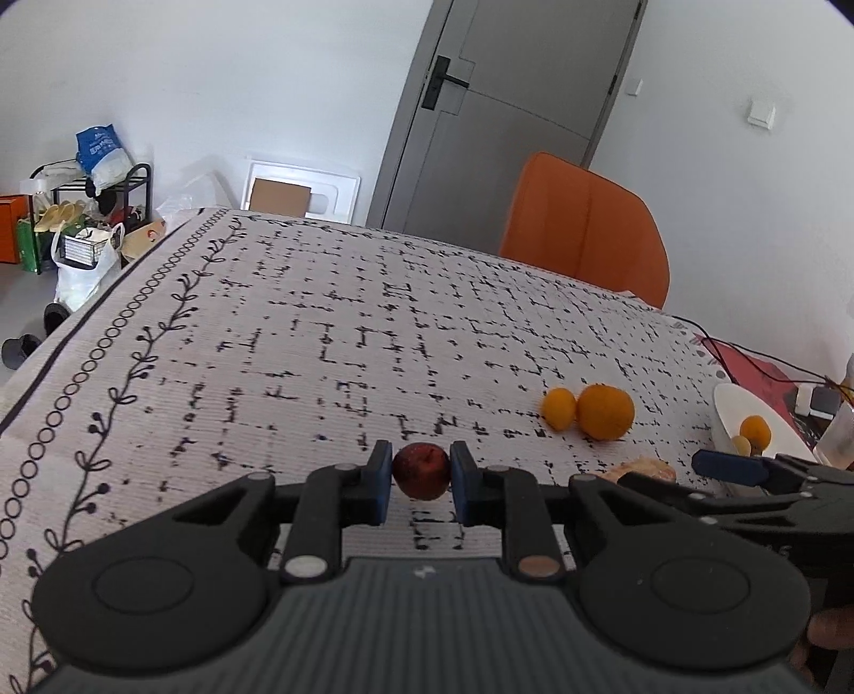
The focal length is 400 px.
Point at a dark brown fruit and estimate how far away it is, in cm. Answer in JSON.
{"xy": [419, 466], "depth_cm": 12.8}
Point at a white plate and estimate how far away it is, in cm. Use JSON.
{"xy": [736, 403], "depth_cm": 31.2}
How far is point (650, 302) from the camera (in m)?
0.799
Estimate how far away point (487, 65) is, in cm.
125.6
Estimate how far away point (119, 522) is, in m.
0.114
